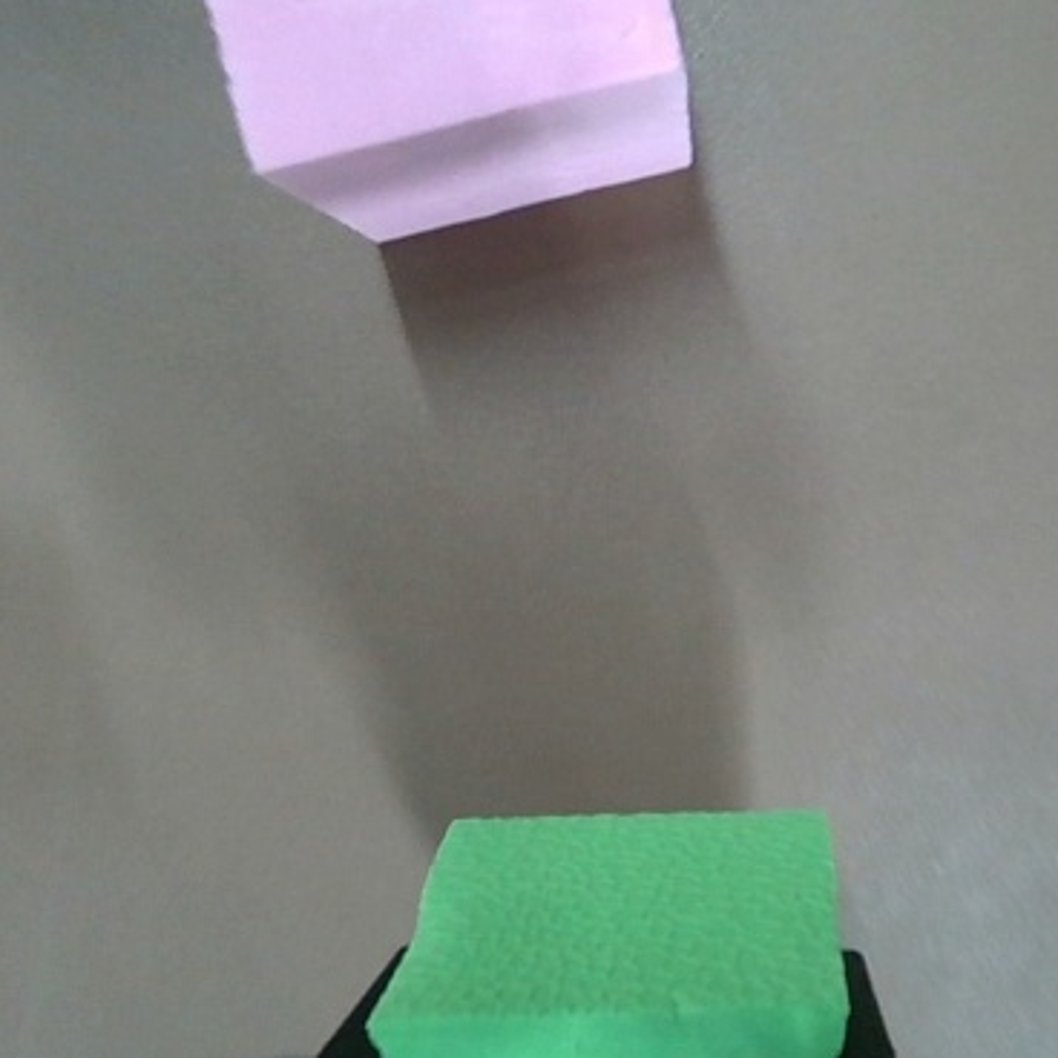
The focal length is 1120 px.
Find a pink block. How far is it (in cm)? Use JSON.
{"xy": [429, 73], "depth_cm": 15.4}
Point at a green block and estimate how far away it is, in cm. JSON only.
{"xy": [608, 1027], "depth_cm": 12.3}
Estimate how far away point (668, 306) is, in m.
0.22
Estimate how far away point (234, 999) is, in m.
0.24
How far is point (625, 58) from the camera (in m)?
0.15
